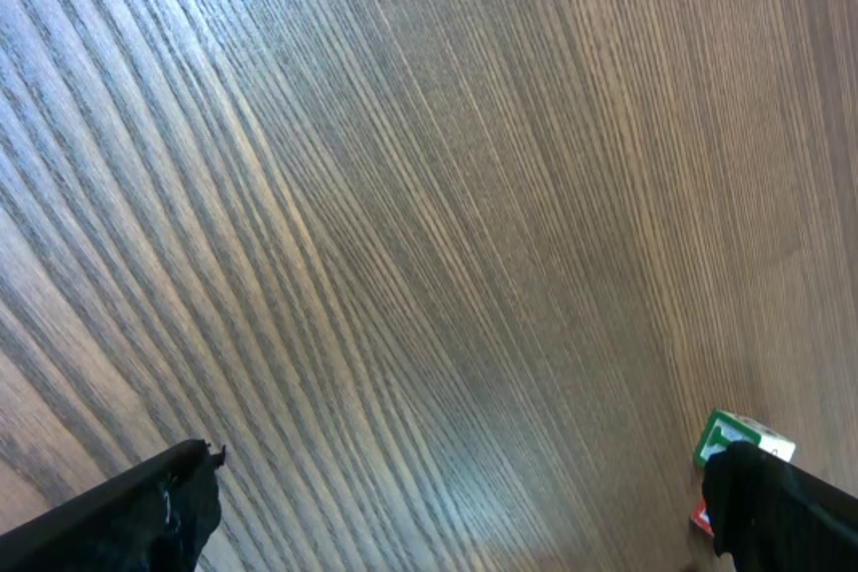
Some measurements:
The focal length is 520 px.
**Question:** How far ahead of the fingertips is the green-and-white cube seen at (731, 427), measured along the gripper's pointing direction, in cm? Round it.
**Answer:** I'd say 14 centimetres.

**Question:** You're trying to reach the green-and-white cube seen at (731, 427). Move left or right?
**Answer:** For the green-and-white cube seen at (731, 427), it's right.

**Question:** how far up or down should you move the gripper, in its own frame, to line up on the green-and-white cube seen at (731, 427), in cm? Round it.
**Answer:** It's 11 centimetres down.

